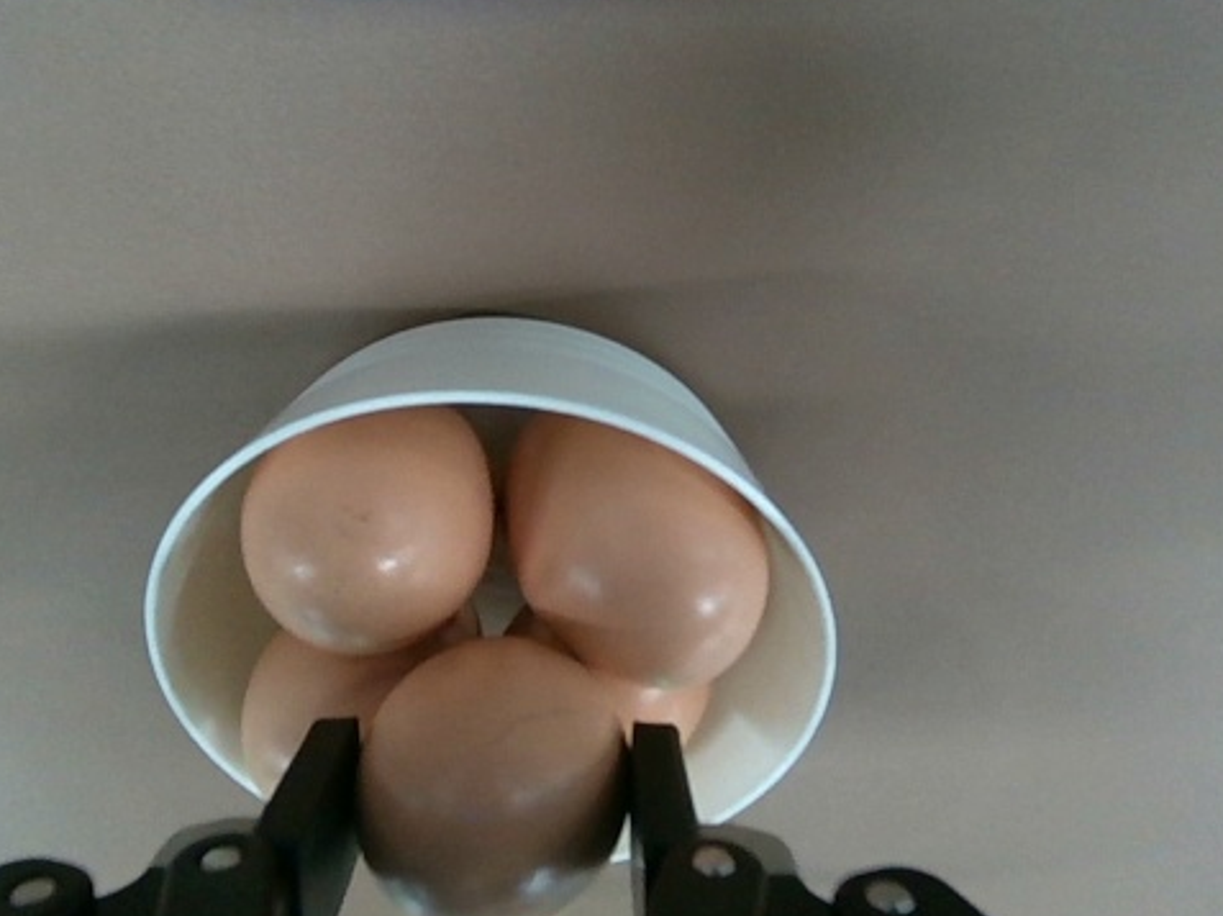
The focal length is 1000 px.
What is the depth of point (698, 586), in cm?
15.8
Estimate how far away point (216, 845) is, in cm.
11.8
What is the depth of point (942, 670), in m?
0.244
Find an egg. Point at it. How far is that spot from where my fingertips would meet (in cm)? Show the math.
Where the fingertips would meet: pixel (500, 778), depth: about 16.4 cm
Egg: pixel (367, 509), depth: about 15.3 cm
Ahead = object depth - fingertip depth = 15.3 - 16.4 = -1.1 cm
Right of the fingertips: about -2.0 cm
Down from the fingertips: about -4.6 cm
Distance = sqrt(ahead^2 + right^2 + down^2) = sqrt((-1.1)^2 + (-2.0)^2 + (-4.6)^2) = 5.1 cm
